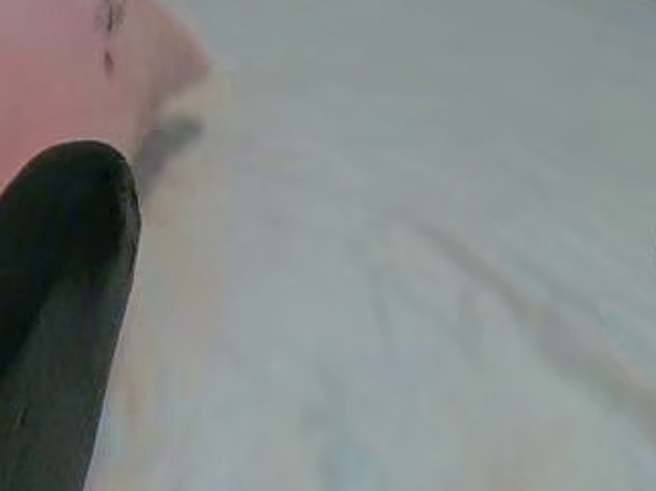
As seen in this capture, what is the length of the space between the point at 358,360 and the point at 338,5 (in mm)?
561

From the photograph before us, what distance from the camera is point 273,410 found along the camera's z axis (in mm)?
342

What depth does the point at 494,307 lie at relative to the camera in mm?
432

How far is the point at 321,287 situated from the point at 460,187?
16.2 centimetres

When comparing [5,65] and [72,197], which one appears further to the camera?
[5,65]

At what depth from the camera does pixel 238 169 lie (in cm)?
50.5

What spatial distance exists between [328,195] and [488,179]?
0.416ft

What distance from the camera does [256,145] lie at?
53.9 cm

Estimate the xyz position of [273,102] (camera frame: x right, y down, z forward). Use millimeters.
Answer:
(-41, -106, 603)

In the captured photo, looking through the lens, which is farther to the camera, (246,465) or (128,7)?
(128,7)

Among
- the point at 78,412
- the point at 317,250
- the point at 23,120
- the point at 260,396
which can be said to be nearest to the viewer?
the point at 78,412

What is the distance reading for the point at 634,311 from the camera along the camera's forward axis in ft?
1.49

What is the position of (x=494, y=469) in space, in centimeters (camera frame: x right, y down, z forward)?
(6.6, 8.8, 33.8)

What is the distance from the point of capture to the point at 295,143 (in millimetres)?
551

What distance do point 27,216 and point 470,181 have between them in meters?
0.49

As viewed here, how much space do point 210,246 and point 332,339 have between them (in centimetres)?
8.8

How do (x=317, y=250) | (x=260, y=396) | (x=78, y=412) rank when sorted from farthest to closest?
(x=317, y=250) > (x=260, y=396) > (x=78, y=412)

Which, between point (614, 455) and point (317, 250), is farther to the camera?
point (317, 250)

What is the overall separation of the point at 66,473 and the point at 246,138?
0.47 metres

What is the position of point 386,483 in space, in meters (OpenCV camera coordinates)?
(0.022, 0.089, 0.322)

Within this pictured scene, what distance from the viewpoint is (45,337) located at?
73 mm

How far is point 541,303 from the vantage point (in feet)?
1.46

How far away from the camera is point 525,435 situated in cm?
35.8
